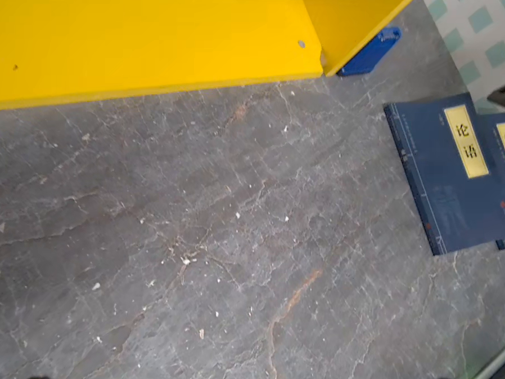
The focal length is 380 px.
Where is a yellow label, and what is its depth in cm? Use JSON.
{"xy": [458, 119], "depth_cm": 50.1}
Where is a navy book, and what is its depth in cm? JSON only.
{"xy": [476, 201], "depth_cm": 47.8}
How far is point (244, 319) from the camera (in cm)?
31.8
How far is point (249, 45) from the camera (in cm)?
40.6
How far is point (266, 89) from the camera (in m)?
0.410
